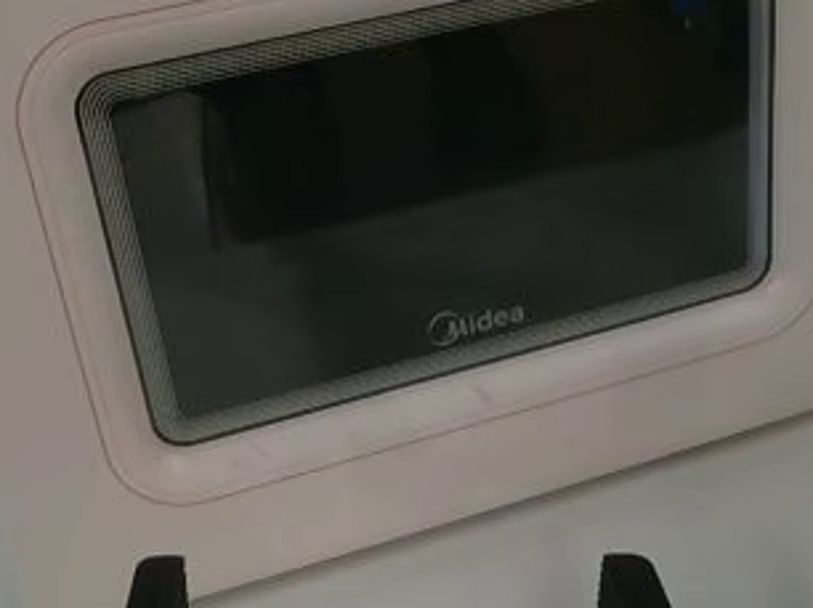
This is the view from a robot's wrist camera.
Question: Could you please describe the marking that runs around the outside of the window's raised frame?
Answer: A thin reddish rounded outline

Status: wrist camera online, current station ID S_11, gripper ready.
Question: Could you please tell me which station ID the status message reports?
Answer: The status message reports station ID S_11.

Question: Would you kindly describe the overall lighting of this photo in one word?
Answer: Dim

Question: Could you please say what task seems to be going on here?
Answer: The gripper seems to be positioned in front of an appliance, perhaps to interact with it.

